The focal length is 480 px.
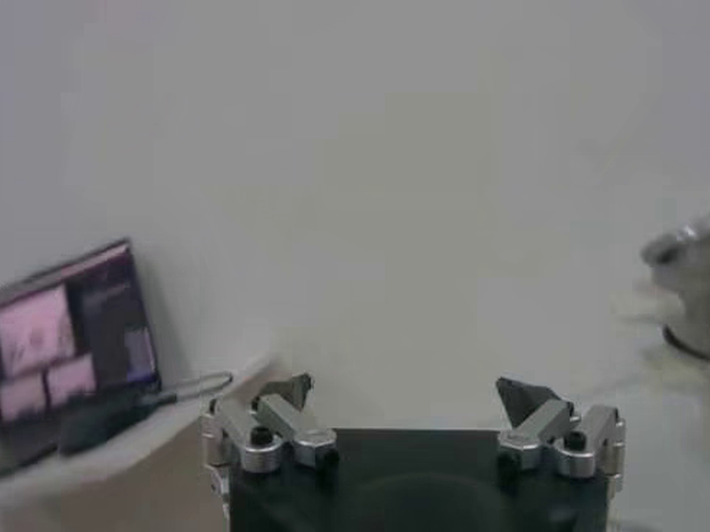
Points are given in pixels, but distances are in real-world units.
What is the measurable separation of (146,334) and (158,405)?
0.719 ft

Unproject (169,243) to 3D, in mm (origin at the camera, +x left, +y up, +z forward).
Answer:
(319, 39, 846)

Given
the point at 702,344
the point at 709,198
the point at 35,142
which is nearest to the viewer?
the point at 702,344

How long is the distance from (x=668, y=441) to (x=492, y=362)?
9.93 inches

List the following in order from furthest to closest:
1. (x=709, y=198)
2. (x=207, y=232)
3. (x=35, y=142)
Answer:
(x=35, y=142)
(x=207, y=232)
(x=709, y=198)

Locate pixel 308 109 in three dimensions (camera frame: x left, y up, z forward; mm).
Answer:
(72, 248, 759)

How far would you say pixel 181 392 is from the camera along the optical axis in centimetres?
69.6

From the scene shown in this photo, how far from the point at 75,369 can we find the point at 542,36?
3.080ft

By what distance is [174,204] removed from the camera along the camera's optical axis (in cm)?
83.8

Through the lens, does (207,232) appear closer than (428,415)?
No

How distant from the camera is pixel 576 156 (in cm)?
65.1

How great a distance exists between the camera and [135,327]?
2.732 feet

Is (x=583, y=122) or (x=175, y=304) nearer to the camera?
(x=583, y=122)

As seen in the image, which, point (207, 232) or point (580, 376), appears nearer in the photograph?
point (580, 376)

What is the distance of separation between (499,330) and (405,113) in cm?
35.6

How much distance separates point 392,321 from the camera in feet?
2.443

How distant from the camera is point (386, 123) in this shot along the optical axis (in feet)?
2.382

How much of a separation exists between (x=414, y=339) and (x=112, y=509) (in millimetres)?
669

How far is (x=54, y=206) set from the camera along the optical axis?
0.907 m

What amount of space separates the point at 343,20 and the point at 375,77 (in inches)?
4.02

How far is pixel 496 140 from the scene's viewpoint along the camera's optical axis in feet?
2.236

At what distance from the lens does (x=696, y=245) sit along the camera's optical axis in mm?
431

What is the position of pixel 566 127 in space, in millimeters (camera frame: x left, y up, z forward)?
(-299, 195, 652)
